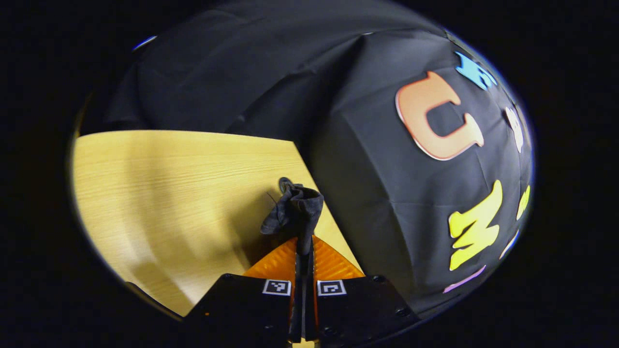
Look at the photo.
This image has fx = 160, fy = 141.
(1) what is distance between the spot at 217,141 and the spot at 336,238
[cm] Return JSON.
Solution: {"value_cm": 40}
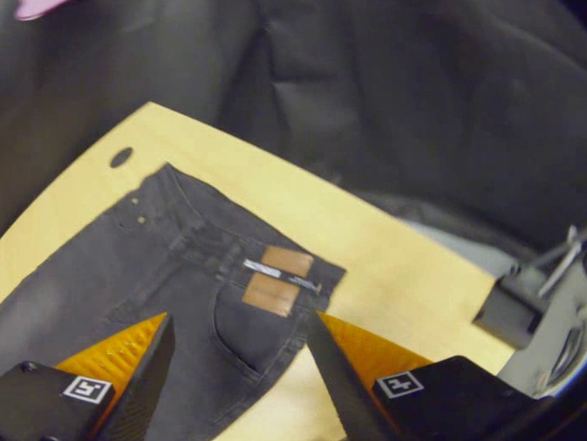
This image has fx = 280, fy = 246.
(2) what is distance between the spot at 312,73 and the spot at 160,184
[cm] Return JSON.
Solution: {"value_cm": 62}
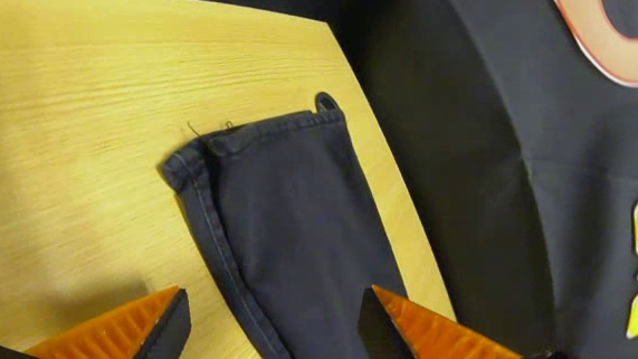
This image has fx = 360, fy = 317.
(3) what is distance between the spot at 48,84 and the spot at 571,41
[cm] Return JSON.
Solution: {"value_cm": 55}
